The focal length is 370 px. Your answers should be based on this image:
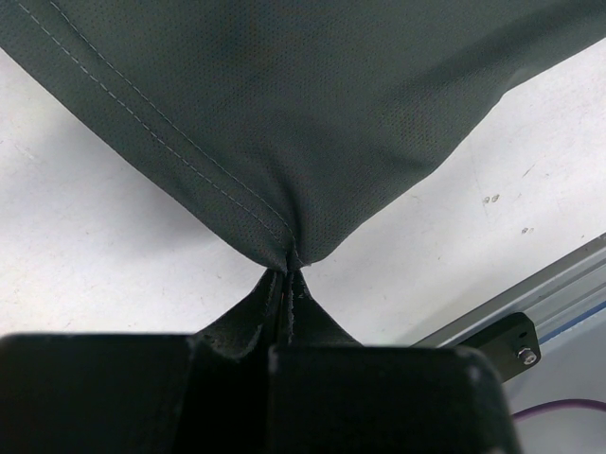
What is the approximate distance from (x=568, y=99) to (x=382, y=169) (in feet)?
0.32

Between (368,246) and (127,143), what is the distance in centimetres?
12.1

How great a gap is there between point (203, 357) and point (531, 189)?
0.695 ft

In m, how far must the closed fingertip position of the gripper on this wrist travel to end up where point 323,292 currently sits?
0.06

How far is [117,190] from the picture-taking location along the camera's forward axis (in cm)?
14.1

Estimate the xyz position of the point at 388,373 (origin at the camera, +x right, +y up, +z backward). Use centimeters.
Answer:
(0.8, -1.2, -3.2)

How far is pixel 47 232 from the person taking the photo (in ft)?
0.47

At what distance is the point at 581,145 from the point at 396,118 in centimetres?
11.5

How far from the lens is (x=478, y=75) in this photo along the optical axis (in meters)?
0.15

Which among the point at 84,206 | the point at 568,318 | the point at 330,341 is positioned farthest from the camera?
the point at 568,318

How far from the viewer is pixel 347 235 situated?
0.17 m

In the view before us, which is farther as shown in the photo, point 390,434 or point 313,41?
point 313,41

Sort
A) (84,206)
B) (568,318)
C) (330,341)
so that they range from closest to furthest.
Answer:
(330,341) < (84,206) < (568,318)

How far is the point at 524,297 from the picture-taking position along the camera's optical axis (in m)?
0.25

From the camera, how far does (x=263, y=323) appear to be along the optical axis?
0.284 feet

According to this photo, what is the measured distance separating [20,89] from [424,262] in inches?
7.65

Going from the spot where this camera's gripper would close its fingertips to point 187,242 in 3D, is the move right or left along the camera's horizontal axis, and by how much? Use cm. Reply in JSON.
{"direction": "left", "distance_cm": 4.4}

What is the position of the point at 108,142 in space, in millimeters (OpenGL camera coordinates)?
(-67, 30, -127)

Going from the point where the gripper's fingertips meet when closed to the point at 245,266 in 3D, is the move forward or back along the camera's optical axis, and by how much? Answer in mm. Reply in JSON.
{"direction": "forward", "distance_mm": 28}

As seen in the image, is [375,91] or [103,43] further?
[375,91]

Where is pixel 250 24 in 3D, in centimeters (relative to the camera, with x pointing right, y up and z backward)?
(-1.7, 6.7, -12.0)

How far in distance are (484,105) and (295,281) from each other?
0.11m

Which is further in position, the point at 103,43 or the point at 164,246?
the point at 164,246

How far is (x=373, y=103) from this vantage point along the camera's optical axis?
0.473ft

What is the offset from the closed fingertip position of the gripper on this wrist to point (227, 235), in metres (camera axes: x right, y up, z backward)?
(-0.024, 0.015, -0.001)

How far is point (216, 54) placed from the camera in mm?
123

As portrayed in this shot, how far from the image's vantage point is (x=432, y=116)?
0.15m
